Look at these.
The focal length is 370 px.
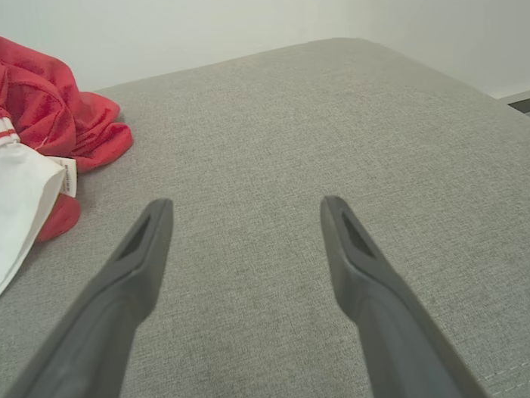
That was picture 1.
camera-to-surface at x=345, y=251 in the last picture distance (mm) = 89
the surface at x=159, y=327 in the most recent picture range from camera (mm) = 198
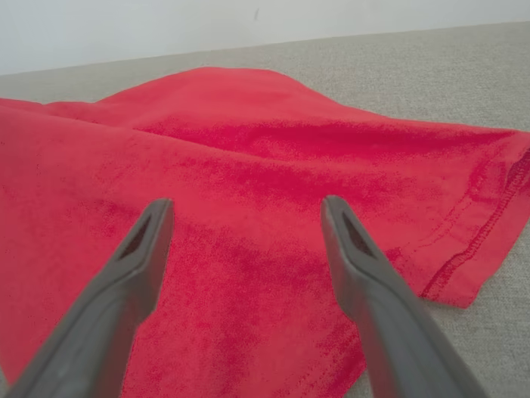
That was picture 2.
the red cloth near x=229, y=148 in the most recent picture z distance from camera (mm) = 252
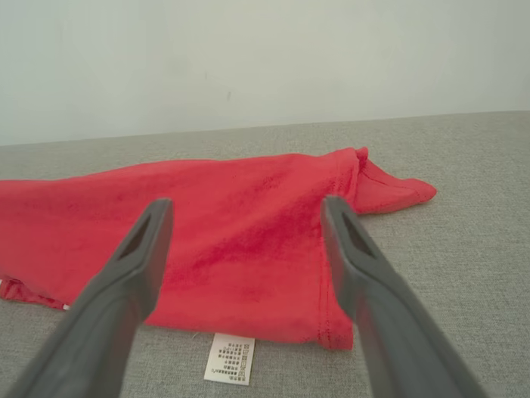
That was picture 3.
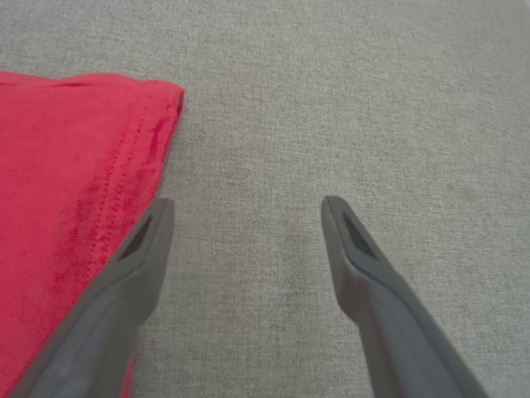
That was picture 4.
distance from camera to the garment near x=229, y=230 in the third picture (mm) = 262
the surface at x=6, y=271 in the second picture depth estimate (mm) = 222
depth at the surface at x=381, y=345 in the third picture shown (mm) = 70
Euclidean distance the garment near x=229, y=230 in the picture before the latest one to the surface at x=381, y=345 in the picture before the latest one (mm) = 198
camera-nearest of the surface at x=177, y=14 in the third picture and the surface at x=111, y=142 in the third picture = surface at x=111, y=142 in the third picture
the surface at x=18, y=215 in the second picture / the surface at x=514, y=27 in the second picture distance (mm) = 501
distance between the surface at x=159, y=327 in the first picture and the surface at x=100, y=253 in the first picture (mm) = 71
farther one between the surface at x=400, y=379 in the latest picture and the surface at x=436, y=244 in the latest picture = surface at x=436, y=244 in the latest picture
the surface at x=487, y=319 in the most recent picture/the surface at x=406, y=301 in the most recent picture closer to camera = surface at x=406, y=301 in the most recent picture
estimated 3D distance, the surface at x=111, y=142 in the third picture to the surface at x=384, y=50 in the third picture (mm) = 431
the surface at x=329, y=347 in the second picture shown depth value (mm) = 166
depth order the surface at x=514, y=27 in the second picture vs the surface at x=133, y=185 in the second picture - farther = surface at x=514, y=27 in the second picture
